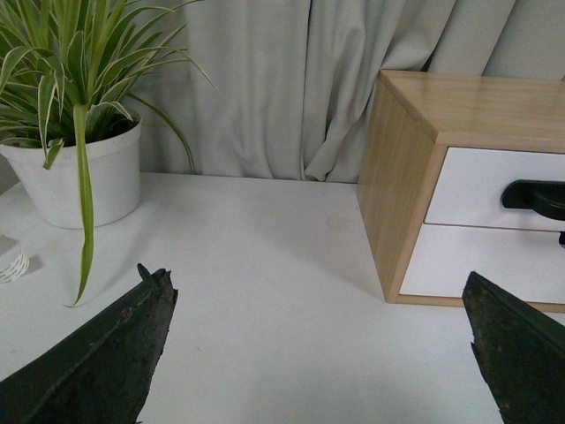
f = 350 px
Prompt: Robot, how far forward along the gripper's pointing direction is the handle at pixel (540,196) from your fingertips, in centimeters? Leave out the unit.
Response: 18.9

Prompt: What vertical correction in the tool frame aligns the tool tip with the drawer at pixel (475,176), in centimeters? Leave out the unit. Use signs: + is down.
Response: +5.6

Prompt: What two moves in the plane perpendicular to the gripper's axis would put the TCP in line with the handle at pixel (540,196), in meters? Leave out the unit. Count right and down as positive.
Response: (+0.212, +0.068)

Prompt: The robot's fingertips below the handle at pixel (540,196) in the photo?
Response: yes

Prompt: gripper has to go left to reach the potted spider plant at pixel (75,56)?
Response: yes

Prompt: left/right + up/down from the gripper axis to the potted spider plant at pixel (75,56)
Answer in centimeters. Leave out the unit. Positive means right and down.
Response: (-22.4, -3.0)

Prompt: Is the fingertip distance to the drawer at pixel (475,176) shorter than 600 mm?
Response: yes

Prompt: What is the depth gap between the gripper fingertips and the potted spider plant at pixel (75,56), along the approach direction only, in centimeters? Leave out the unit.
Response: 31.8

